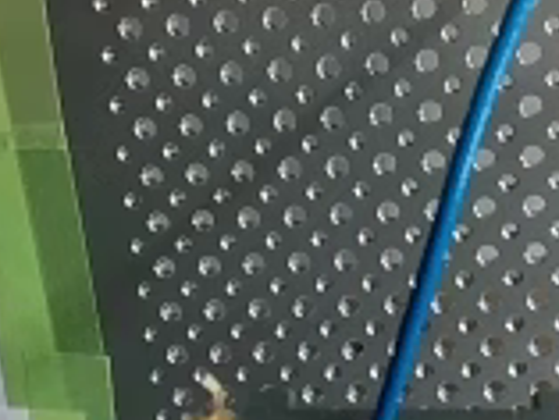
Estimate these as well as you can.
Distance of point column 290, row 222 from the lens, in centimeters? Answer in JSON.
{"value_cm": 45.3}
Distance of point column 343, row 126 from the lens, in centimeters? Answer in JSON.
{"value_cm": 44.0}
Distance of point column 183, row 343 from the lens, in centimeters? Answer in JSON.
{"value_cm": 47.7}
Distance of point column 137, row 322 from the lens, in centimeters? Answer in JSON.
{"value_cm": 48.0}
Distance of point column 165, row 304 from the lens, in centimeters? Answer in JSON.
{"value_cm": 47.6}
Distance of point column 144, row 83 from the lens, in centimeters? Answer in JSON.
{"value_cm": 45.7}
